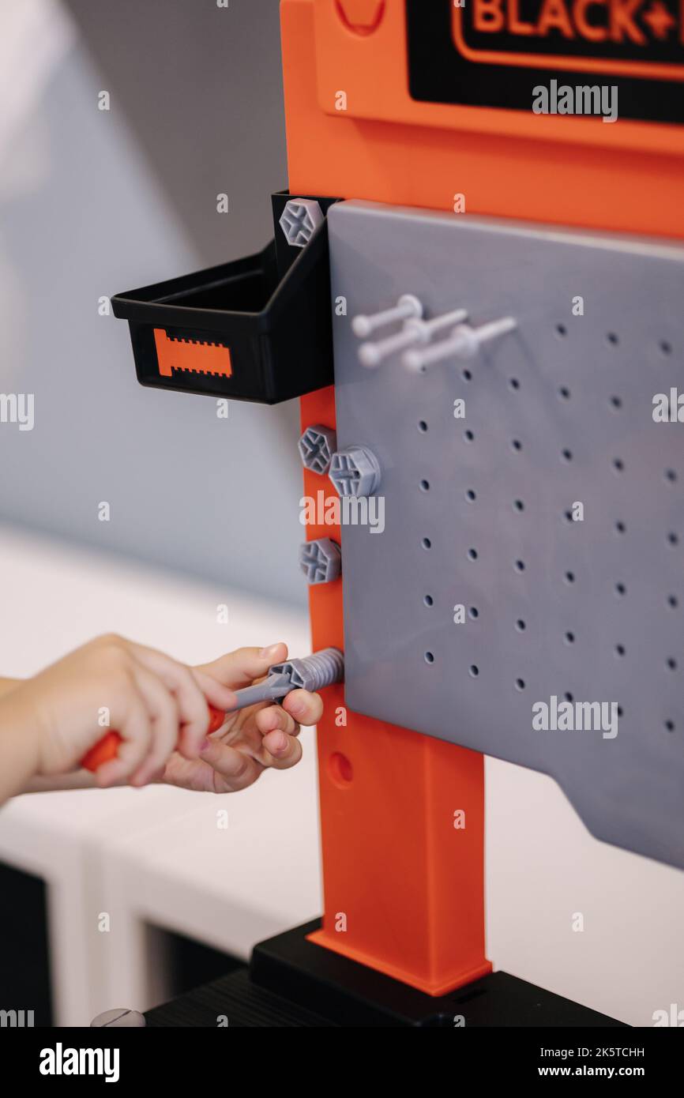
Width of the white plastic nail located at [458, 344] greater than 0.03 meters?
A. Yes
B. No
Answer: B.
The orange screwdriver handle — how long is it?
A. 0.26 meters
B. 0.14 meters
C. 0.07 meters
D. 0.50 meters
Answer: C.
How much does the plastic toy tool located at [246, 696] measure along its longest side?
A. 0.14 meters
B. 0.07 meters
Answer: A.
